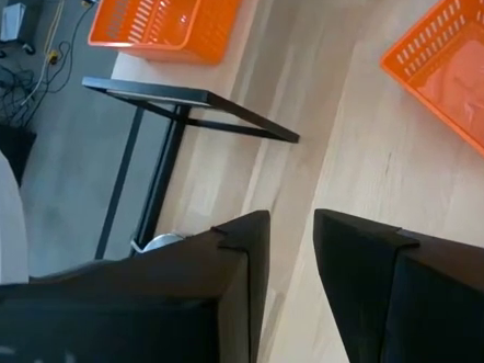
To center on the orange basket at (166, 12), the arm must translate left.
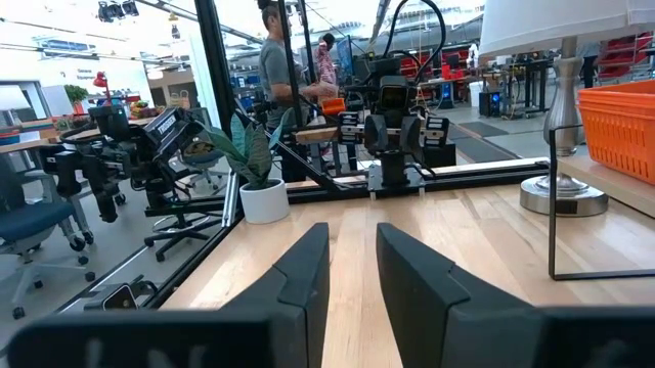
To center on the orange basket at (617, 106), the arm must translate right.
